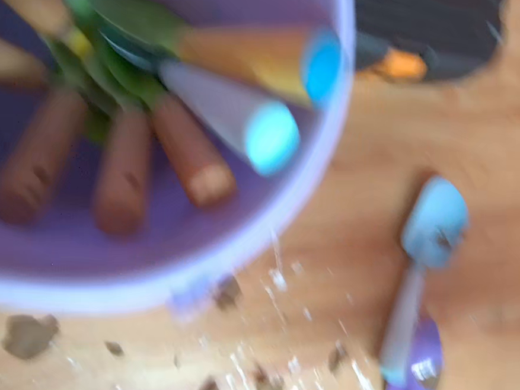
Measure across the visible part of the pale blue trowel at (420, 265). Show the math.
Physical span ≈ 20.2 cm
Edges: (381, 373), (451, 184)
Apparent span = √((451 − 381)² + (373 − 184)²) = 202 px
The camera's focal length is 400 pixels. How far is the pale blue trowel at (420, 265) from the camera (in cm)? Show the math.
Distance from the camera = focal length × physical span / apparent span = 400 × 20.2 / 202 = 40.0 cm
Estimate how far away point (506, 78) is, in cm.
49.0
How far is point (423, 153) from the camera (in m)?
0.44
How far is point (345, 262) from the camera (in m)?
0.40
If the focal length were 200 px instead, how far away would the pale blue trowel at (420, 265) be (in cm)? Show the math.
Distance from the camera = focal length × physical span / apparent span = 200 × 20.2 / 202 = 20.0 cm
